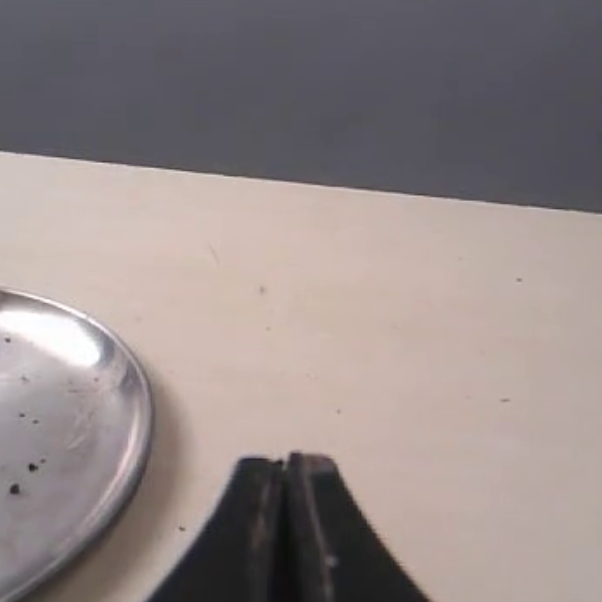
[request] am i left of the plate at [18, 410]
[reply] No.
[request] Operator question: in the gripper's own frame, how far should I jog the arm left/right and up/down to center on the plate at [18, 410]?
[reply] 128 mm left, 128 mm down.
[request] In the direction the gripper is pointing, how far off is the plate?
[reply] ~267 mm.
